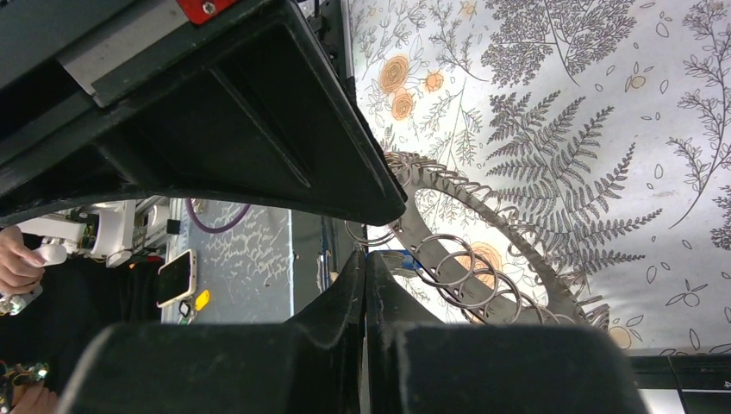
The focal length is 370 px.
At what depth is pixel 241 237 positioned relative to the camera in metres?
0.553

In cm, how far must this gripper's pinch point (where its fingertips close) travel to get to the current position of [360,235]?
22.7

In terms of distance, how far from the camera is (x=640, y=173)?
0.726 ft

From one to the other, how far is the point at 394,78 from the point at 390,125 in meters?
0.051

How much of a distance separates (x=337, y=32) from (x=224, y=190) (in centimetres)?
39.6

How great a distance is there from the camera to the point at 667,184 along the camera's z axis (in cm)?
21.1

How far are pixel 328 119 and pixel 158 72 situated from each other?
46 millimetres

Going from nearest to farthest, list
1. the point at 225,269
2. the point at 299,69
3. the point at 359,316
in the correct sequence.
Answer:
the point at 359,316 → the point at 299,69 → the point at 225,269

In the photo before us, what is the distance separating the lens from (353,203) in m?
0.131

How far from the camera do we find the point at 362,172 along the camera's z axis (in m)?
0.125

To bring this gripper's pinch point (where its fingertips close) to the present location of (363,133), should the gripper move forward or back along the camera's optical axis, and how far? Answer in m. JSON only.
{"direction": "back", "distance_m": 0.035}

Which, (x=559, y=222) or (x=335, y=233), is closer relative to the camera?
(x=559, y=222)

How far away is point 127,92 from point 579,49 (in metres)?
0.279

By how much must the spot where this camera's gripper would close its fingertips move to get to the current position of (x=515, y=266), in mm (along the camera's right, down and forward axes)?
(106, 22, 116)

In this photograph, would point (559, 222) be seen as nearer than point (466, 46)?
Yes

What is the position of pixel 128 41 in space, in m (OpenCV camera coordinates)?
(-0.050, -0.035, 0.077)

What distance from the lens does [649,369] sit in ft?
0.619

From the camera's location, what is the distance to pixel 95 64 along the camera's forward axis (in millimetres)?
78

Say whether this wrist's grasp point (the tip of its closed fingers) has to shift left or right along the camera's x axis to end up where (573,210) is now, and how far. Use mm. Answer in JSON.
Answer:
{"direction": "right", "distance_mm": 136}

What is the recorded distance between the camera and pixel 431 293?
0.312 meters

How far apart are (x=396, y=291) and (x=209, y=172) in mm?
68

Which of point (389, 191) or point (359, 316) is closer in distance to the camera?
point (359, 316)

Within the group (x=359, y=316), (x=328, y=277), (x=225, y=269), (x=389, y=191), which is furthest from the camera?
(x=225, y=269)

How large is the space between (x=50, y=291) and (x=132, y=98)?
1.031 m

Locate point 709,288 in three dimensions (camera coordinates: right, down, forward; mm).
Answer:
(178, 40, 193)

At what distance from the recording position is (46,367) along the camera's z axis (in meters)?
0.786

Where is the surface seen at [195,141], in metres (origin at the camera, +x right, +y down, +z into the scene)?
(-0.051, -0.021, 0.109)
